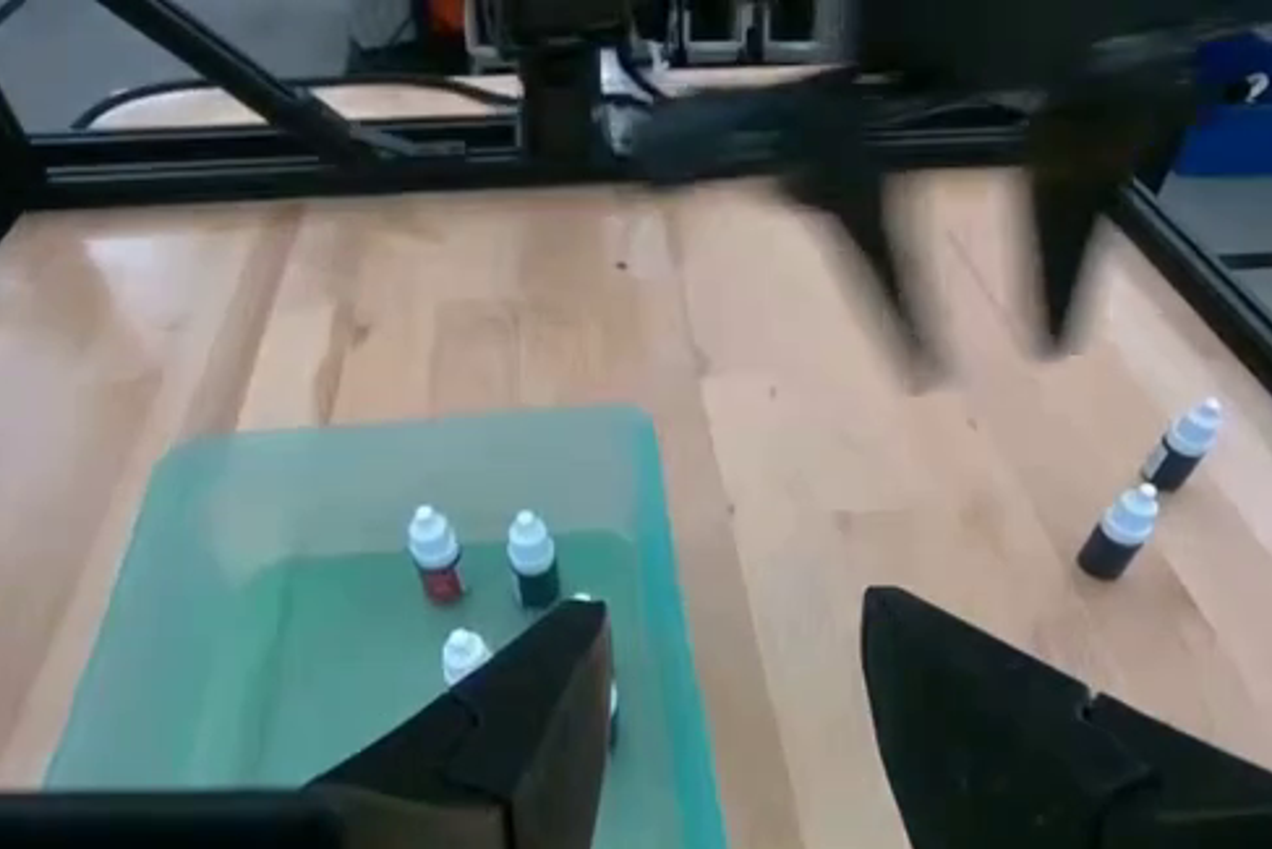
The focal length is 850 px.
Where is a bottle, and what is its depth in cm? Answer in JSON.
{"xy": [1119, 534], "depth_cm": 34.3}
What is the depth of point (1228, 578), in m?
0.362
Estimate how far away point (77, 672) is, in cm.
32.5
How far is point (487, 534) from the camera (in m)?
0.372
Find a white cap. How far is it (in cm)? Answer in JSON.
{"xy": [434, 549], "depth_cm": 32.7}
